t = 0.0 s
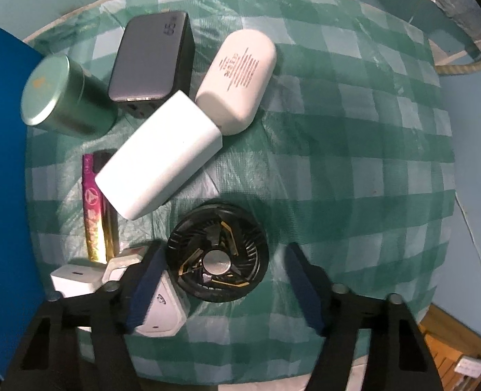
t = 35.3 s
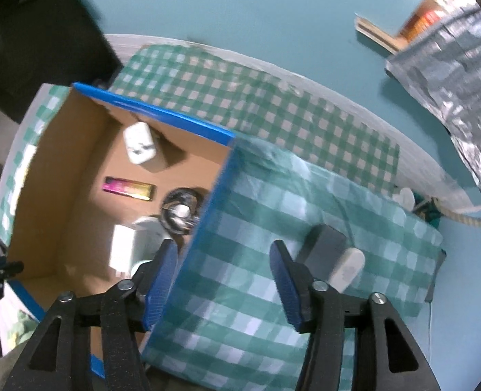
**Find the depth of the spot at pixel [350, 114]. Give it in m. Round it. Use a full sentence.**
The spot at pixel [350, 114] lies at roughly 0.66 meters from the camera.

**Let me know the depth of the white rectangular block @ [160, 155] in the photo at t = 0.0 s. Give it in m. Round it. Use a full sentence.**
The image puts the white rectangular block @ [160, 155] in the photo at t = 0.0 s at a depth of 0.08 meters.

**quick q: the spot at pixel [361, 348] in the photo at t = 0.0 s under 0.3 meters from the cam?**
Yes

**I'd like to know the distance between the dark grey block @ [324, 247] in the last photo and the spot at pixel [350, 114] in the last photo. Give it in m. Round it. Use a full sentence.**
As the crow flies, the dark grey block @ [324, 247] in the last photo to the spot at pixel [350, 114] in the last photo is 0.63 meters.

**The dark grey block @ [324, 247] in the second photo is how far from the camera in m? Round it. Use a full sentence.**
Seen from the camera, the dark grey block @ [324, 247] in the second photo lies at a depth of 0.24 meters.

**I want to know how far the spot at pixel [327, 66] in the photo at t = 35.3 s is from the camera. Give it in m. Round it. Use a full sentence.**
From the lens, the spot at pixel [327, 66] in the photo at t = 35.3 s is about 0.53 meters away.

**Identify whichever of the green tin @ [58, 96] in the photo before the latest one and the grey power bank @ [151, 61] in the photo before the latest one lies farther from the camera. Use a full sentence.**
Comparing the green tin @ [58, 96] in the photo before the latest one with the grey power bank @ [151, 61] in the photo before the latest one, the object at greater depth is the grey power bank.

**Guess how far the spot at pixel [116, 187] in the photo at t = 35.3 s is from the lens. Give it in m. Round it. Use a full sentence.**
Looking through the camera, the spot at pixel [116, 187] in the photo at t = 35.3 s is about 0.26 meters away.

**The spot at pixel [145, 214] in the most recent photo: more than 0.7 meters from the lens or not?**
No

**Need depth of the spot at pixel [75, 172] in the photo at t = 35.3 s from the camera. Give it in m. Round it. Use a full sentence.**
The image puts the spot at pixel [75, 172] in the photo at t = 35.3 s at a depth of 0.25 meters.

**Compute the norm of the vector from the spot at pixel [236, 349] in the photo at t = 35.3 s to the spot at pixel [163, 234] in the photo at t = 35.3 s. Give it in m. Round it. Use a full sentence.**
Between the spot at pixel [236, 349] in the photo at t = 35.3 s and the spot at pixel [163, 234] in the photo at t = 35.3 s, the distance is 0.20 meters.

